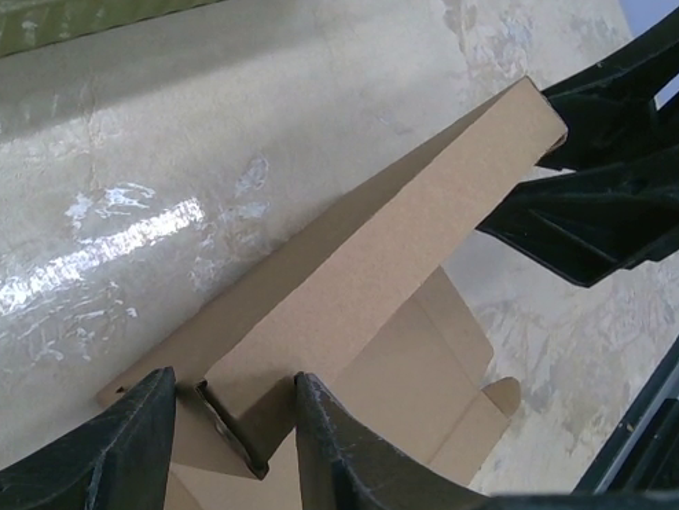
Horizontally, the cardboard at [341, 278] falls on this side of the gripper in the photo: right
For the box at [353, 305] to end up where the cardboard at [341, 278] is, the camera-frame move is 0.4 cm left, 0.8 cm up and 0.0 cm forward.
